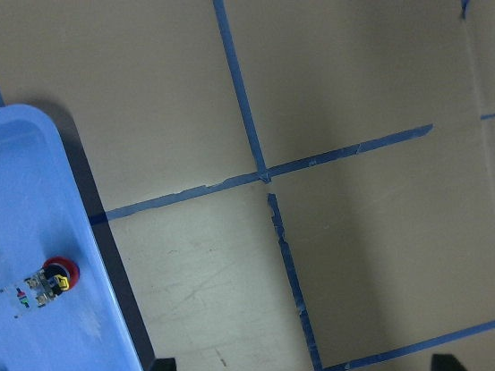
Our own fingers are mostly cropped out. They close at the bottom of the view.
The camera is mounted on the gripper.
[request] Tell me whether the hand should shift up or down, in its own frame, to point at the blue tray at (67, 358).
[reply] Down.
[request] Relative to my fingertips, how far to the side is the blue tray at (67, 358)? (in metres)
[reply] 0.232 m left.
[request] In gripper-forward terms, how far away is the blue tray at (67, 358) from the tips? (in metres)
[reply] 0.281 m.
